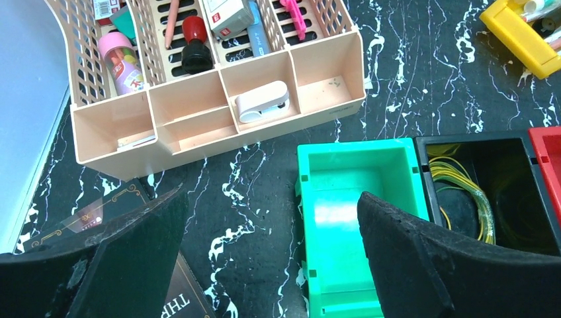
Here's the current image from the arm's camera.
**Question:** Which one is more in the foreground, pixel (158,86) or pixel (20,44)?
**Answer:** Pixel (158,86)

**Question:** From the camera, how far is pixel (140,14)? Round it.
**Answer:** 15 in

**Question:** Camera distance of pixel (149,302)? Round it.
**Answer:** 4 in

